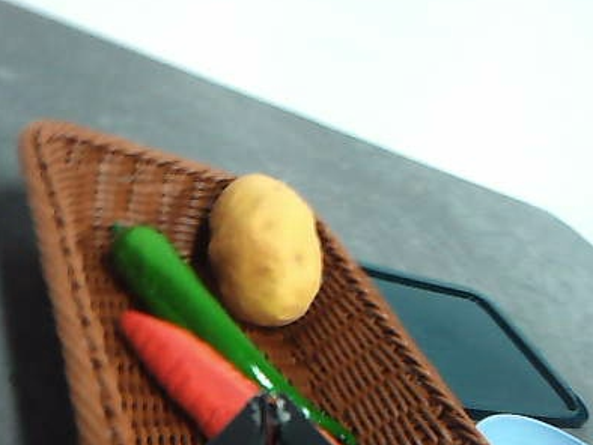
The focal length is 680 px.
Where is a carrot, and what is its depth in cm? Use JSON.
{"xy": [187, 370], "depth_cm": 29.6}
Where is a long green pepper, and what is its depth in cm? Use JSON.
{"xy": [176, 295], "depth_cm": 33.8}
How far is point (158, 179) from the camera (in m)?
0.397
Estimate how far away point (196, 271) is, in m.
0.422
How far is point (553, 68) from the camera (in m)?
0.960
